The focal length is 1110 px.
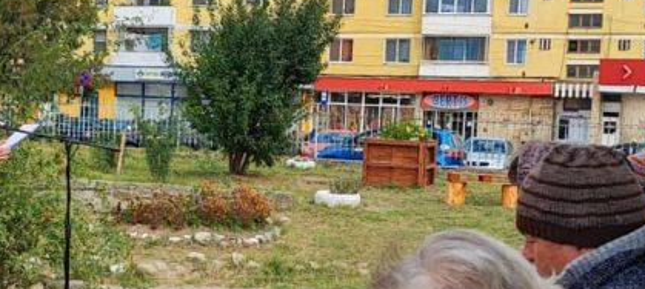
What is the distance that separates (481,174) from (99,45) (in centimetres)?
3297

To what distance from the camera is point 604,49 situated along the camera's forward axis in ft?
168

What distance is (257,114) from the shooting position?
26278 mm

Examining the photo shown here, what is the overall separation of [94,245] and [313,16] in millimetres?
18532

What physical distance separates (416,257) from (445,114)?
5047 cm

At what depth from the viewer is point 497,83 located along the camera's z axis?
50.7 m

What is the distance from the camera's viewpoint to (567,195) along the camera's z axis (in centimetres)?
295

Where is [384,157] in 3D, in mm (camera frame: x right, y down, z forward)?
(1351, 296, 24930)

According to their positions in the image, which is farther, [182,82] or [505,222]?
[182,82]

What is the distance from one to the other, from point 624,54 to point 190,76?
29.2 m

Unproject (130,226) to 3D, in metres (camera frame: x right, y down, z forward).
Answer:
(-2.67, 1.14, 15.18)

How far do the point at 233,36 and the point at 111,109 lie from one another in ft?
105

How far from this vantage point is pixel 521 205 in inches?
122

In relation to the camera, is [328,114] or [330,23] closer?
[330,23]

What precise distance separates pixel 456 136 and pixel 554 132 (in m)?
5.90

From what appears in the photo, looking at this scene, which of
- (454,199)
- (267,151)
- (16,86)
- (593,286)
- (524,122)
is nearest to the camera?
(593,286)

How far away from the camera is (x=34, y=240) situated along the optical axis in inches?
348

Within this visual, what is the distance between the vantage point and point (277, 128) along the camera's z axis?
26343 mm

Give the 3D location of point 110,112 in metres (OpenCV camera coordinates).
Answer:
(-11.16, -1.67, 57.52)

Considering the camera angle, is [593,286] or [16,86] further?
[16,86]

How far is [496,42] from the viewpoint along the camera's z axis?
52144 millimetres

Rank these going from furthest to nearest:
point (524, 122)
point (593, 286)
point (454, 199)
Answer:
point (524, 122), point (454, 199), point (593, 286)

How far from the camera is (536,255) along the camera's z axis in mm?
3027
